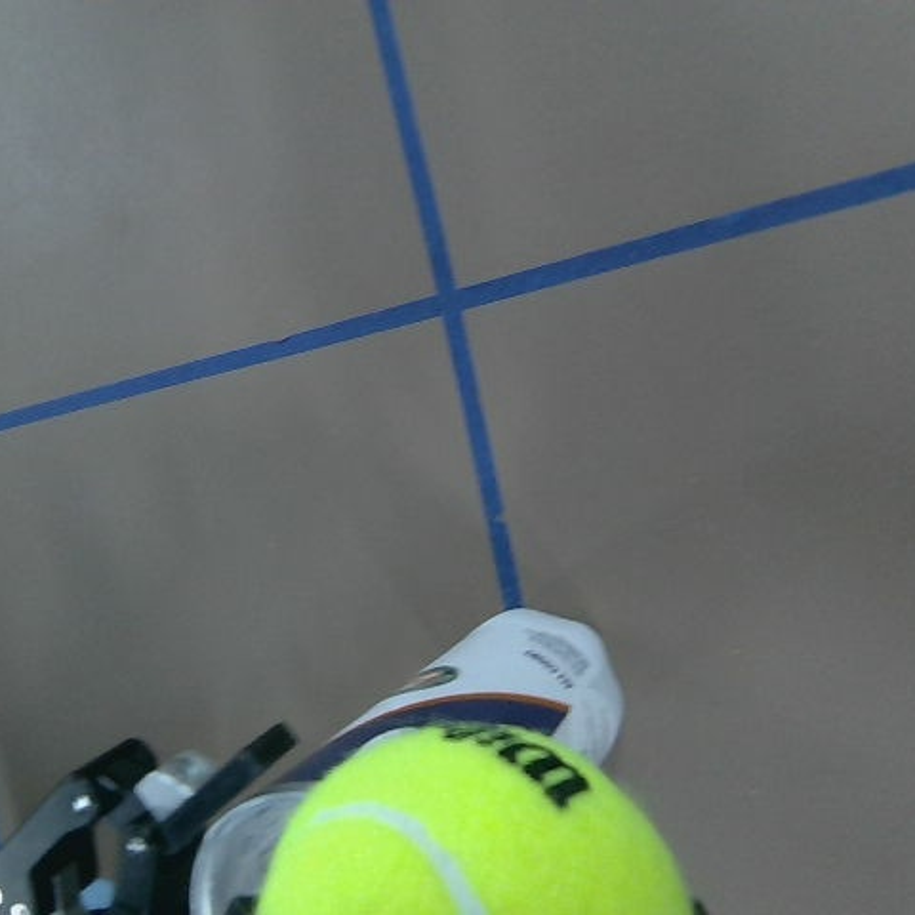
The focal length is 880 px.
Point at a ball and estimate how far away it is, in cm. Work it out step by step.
Location: (447, 818)
Endpoints: (292, 818), (647, 818)
Apparent size = 647 - 292 = 355 px
True size ≈ 5.3 cm
Distance = focal length × true size / apparent size = 880 × 5.3 / 355 = 13.1 cm
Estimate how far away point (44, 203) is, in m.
0.507
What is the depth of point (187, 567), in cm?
49.4
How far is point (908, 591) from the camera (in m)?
0.341
